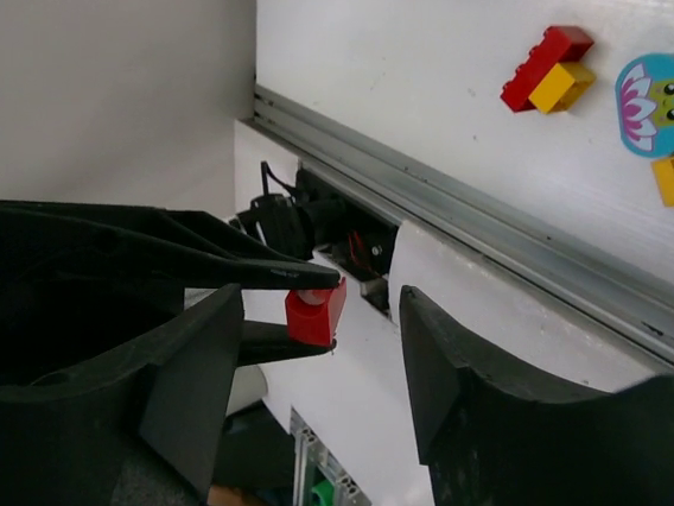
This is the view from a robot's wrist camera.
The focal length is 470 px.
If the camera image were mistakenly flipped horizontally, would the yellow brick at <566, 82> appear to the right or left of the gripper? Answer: Left
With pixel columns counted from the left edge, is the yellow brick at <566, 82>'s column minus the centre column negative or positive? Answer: Positive
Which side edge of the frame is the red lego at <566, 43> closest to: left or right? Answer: Right
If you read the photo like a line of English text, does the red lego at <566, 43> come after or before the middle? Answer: After
